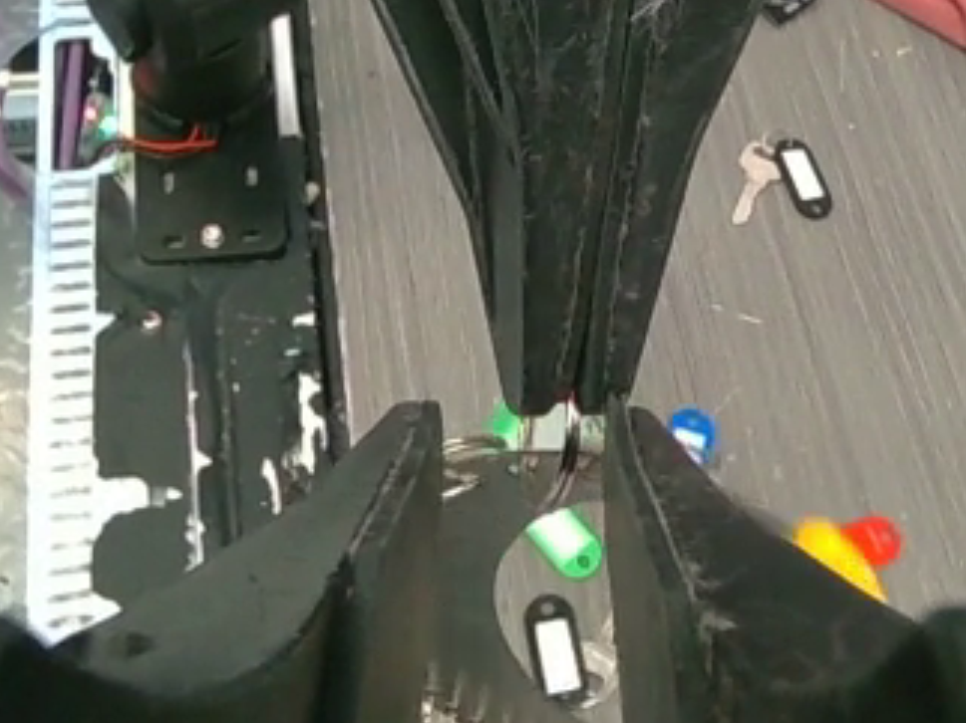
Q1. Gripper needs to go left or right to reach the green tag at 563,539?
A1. right

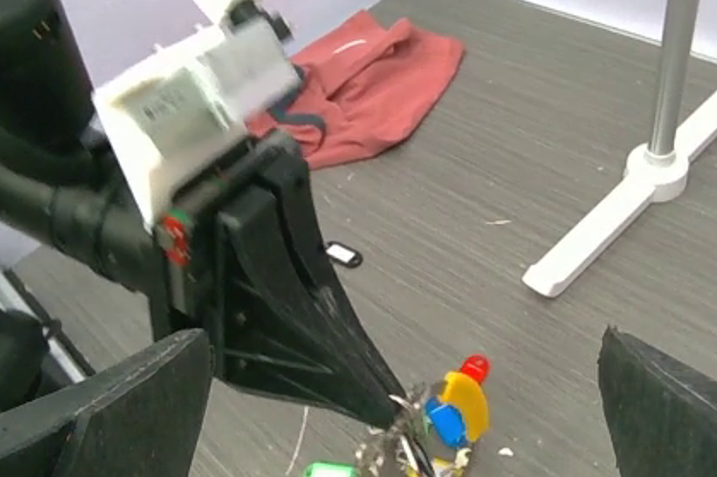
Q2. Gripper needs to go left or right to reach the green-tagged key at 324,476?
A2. left

